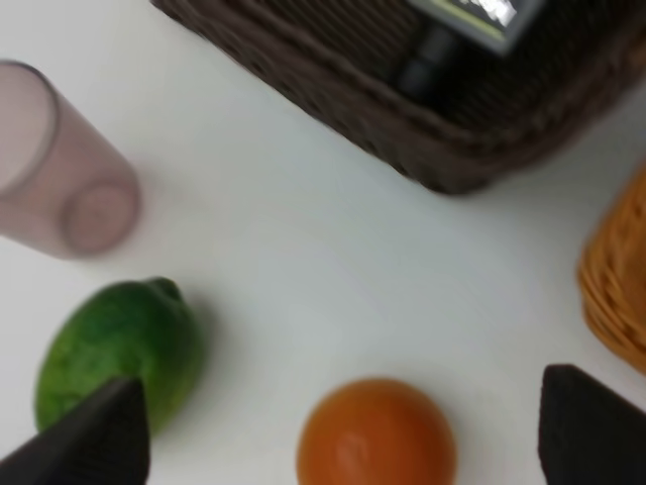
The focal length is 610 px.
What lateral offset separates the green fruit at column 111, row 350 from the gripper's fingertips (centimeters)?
Left: 9.4 cm

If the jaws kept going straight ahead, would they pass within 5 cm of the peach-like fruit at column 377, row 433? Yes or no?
No

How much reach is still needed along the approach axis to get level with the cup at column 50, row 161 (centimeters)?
Approx. 16.3 cm

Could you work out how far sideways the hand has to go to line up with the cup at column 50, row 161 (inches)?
Left: 4.8 in

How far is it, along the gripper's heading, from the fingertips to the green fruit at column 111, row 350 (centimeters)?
Approx. 12.5 cm

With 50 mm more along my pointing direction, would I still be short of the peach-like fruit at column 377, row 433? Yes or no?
Yes

